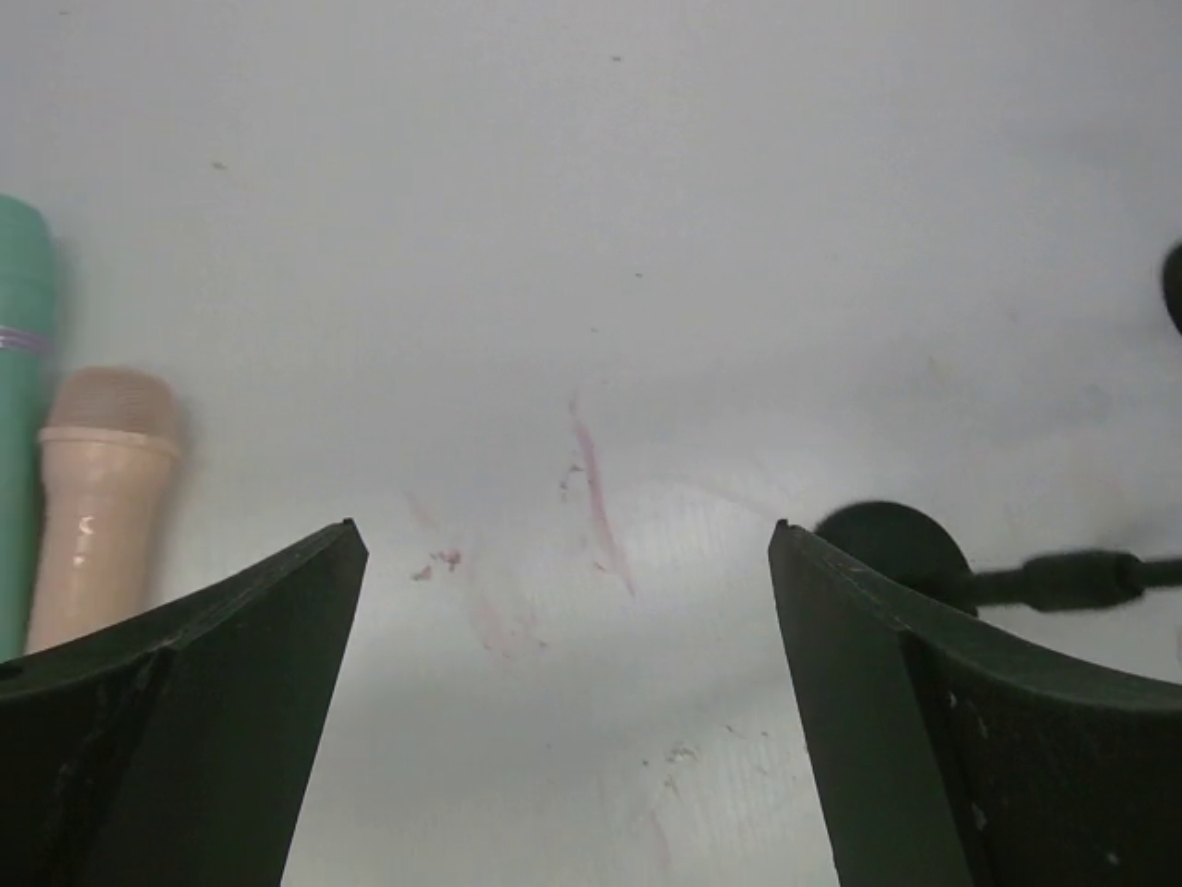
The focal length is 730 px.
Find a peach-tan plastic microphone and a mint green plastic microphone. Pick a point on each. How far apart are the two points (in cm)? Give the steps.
Peach-tan plastic microphone: at (108, 438), depth ~ 28.6 cm
Mint green plastic microphone: at (26, 248), depth ~ 30.4 cm
Offset in the image plane ~ 9.4 cm
Depth offset = 30.4 - 28.6 = 1.8 cm
Total distance = sqrt(offset in the image plane**2 + depth offset**2) = sqrt(9.4**2 + 1.8**2) = 9.6 cm
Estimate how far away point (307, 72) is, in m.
0.40
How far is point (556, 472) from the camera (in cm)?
37.6
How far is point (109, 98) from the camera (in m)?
0.36
